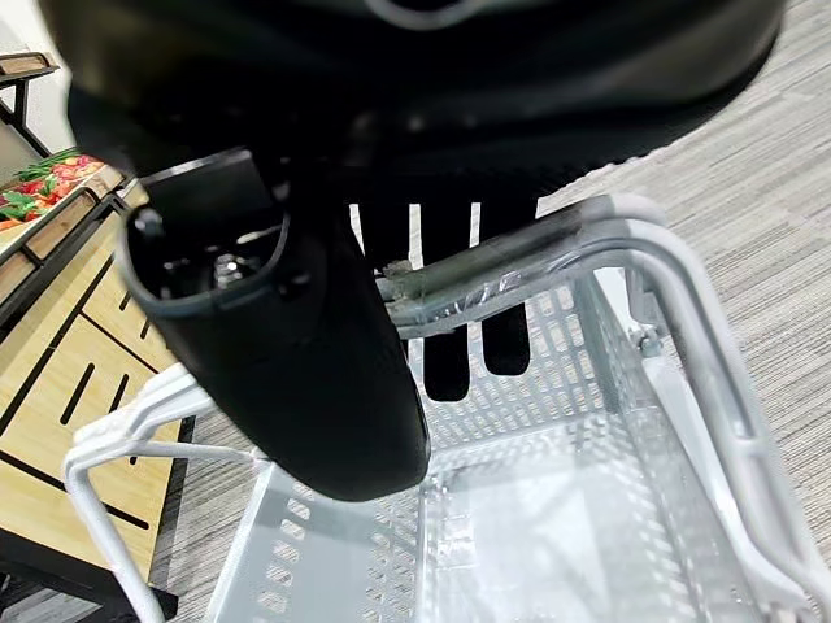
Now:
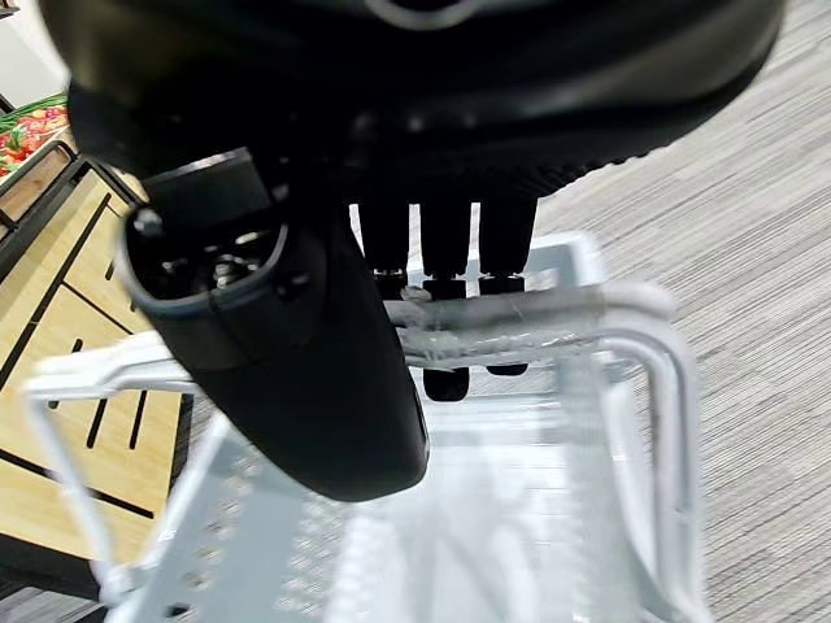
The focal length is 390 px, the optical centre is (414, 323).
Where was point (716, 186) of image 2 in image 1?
[677, 223]
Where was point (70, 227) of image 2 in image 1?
[91, 263]
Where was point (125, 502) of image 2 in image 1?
[124, 514]
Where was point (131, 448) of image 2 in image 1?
[132, 463]
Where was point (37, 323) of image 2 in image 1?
[54, 348]
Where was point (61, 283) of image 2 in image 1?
[79, 313]
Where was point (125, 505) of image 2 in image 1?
[125, 516]
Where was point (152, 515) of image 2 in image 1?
[147, 526]
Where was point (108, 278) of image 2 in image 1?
[122, 308]
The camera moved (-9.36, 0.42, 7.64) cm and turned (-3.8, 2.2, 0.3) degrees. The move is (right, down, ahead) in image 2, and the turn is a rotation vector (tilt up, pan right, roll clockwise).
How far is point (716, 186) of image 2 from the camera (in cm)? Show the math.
Match in image 1: (677, 223)
Lens distortion: small
With the camera's turn undone = (677, 223) rotated by (3.8, -2.2, -0.3) degrees = (660, 196)
Parallax in x = 660 - 716 = -56 px
Pixels from centre = 660 - 414 = 246 px
Depth = (focal length · move right - pixels from centre · move ahead) / parallax = (390 · (-9.36) - 246 · 7.64) / (-56) = (-3650.4 - 1879.44) / (-56) = -5529.84 / (-56) = 98.7 cm
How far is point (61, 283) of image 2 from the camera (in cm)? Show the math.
Match in image 1: (79, 313)
Lens distortion: small
With the camera's turn undone = (79, 313) rotated by (3.8, -2.2, -0.3) degrees = (51, 288)
Parallax in x = 51 - 61 = -10 px
Pixels from centre = 51 - 414 = -363 px
Depth = (focal length · move right - pixels from centre · move ahead) / parallax = (390 · (-9.36) - (-363) · 7.64) / (-10) = (-3650.4 - (-2773.32)) / (-10) = -877.08 / (-10) = 87.7 cm
